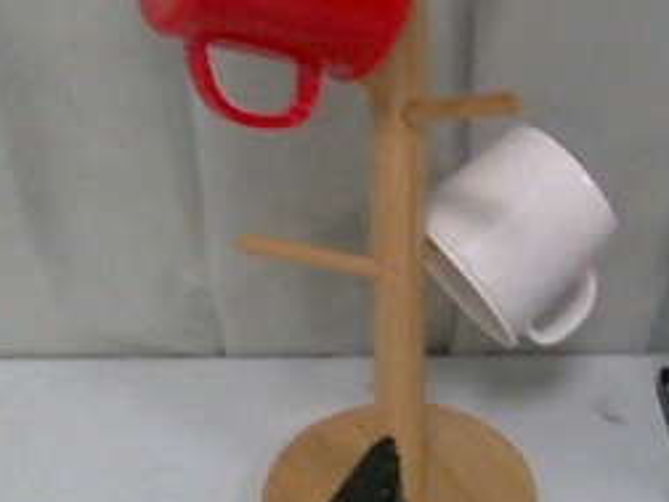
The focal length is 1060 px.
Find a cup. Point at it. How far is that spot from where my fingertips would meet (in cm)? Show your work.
Where the fingertips would meet: at (530, 452), depth: about 10.2 cm
Cup: at (519, 224), depth: about 41.9 cm
Ahead = object depth - fingertip depth = 41.9 - 10.2 = 31.7 cm
Right of the fingertips: about 2.3 cm
Down from the fingertips: about -2.3 cm
Distance = sqrt(ahead^2 + right^2 + down^2) = sqrt(31.7^2 + 2.3^2 + (-2.3)^2) = 31.9 cm
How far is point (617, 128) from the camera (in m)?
0.486
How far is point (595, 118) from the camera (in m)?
0.480
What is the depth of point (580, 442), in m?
0.537
